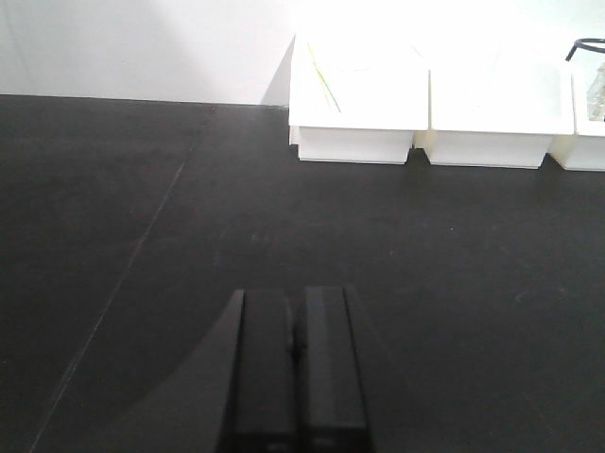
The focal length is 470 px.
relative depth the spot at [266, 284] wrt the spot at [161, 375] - 72 mm
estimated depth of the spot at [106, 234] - 413 mm
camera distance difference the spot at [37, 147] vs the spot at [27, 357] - 269 mm
